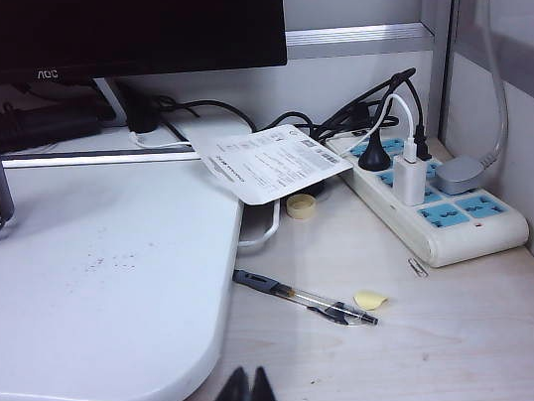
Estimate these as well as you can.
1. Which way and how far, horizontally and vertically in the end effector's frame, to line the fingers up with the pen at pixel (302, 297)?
12 mm to the right, 184 mm down
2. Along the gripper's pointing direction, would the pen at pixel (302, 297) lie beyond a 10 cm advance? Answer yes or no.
Yes
